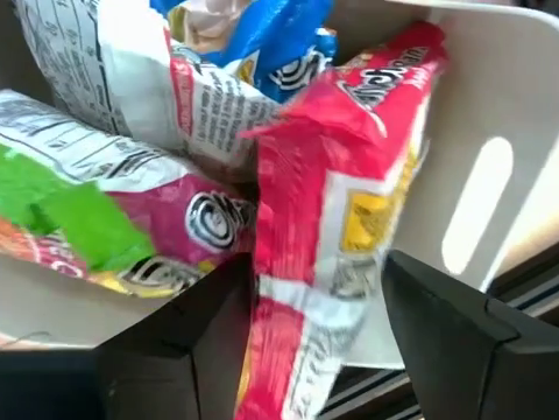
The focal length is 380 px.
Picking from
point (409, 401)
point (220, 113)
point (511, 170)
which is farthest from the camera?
point (409, 401)

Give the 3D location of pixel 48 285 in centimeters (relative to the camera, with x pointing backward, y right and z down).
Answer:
(-16.5, -9.9, 3.2)

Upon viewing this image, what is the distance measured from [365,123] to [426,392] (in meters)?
0.059

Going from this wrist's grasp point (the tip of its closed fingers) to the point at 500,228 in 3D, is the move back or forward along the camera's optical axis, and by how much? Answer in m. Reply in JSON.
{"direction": "forward", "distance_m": 0.020}

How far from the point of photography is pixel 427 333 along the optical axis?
0.259ft

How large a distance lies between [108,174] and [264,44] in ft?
0.149

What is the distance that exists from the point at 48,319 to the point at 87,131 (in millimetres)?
105

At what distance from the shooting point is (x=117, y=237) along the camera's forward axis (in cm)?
8.2

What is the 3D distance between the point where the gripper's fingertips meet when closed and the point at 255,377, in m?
0.038

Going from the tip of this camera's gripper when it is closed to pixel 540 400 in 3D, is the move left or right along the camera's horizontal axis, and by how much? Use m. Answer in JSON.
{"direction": "right", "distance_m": 0.021}

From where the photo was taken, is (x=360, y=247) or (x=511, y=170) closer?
(x=360, y=247)

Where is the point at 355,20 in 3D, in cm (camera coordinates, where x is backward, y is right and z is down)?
(-11.5, 2.4, -5.8)

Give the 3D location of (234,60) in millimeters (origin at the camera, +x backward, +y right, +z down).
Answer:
(-85, -10, -34)

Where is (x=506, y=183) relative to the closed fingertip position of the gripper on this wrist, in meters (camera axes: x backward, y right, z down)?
(-0.018, 0.064, -0.027)

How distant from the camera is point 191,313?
0.230ft

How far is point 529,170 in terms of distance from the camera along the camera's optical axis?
0.116m

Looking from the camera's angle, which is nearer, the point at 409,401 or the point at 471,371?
the point at 471,371

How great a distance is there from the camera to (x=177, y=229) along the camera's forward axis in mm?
86

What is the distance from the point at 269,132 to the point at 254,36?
0.028 meters

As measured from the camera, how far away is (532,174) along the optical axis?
0.376ft

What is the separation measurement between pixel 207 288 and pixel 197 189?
0.076ft

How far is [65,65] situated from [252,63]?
1.68 inches

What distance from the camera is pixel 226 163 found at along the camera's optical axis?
0.094 metres

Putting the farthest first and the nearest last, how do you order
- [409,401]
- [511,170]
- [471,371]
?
[409,401] > [511,170] > [471,371]

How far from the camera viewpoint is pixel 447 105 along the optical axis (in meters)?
0.134

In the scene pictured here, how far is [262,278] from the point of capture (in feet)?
0.287
